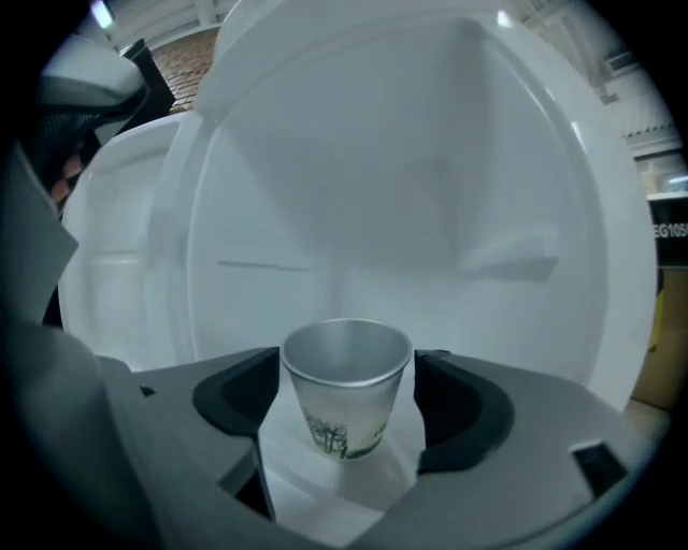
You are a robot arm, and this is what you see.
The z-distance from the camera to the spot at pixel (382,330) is 0.094 m.
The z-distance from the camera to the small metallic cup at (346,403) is 0.051 m.
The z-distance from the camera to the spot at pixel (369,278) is 0.340 m.
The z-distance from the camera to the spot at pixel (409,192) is 0.310 m.
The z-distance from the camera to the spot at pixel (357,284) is 0.344 m.
